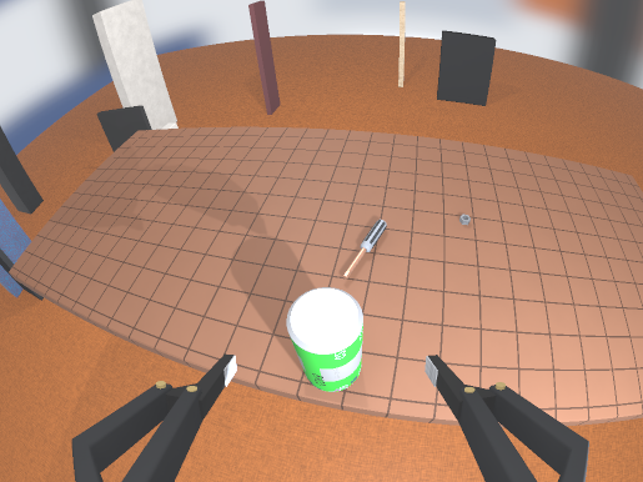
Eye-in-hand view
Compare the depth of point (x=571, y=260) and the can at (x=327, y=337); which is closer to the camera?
The can at (x=327, y=337) sits closer.
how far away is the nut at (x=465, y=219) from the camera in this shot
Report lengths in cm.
Maybe 49.9 cm.
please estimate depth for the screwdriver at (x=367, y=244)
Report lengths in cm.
Maybe 46.1 cm.
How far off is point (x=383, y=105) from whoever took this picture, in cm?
It's roughly 221.7 cm from the lens.
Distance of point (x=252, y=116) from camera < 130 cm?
No
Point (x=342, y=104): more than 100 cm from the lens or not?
Yes
